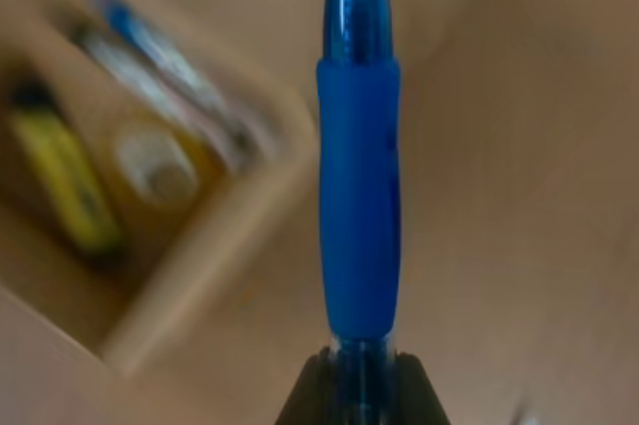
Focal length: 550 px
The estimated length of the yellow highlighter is eleven centimetres.
